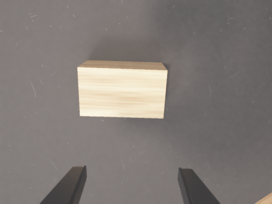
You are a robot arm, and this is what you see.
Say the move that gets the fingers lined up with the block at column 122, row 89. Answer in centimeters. Left by 1.2 centimeters, then up by 1.4 centimeters
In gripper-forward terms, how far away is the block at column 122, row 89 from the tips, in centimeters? 11.0 centimeters
